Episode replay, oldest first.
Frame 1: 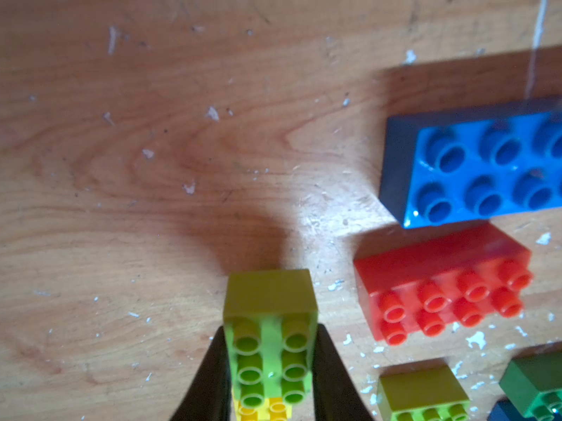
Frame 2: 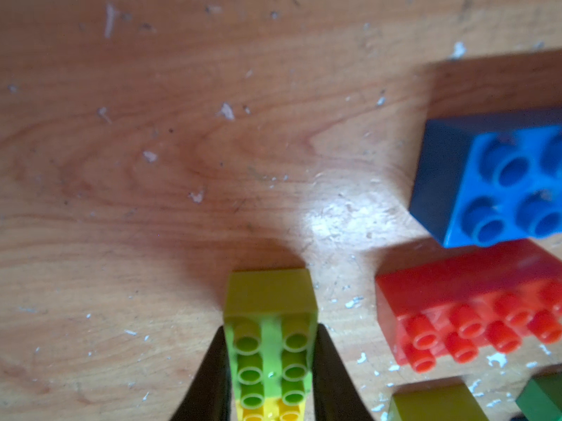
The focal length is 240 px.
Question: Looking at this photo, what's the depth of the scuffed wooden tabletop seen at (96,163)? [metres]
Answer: around 0.067 m

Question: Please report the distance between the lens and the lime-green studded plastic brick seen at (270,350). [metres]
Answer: around 0.086 m

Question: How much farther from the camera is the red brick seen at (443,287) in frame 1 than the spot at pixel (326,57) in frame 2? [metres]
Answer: 0.038 m

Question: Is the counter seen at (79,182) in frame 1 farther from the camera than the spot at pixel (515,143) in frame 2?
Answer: yep

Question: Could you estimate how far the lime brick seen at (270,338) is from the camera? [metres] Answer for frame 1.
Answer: around 0.082 m

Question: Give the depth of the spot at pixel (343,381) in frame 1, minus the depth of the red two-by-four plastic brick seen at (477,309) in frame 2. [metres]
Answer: -0.021 m

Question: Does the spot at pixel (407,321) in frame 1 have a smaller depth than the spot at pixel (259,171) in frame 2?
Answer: nope

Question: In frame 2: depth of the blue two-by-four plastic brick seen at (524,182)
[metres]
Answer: around 0.059 m

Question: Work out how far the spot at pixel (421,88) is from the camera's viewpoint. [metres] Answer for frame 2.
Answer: around 0.068 m

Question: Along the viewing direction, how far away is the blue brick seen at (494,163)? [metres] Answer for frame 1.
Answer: around 0.069 m

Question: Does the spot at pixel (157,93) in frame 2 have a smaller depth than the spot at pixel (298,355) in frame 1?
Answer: yep

